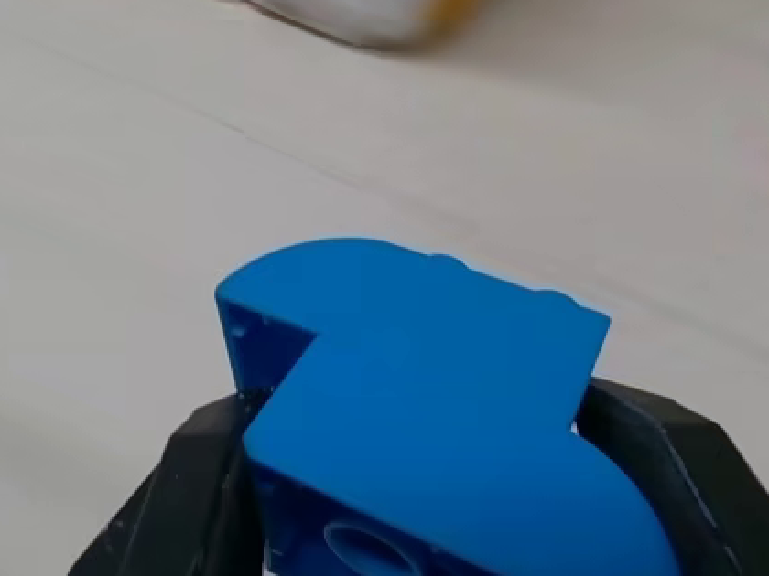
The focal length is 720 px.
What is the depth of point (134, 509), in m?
0.07
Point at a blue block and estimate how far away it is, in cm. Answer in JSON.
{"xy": [436, 498], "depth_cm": 7.1}
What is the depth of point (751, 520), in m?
0.07
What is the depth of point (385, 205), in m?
0.23
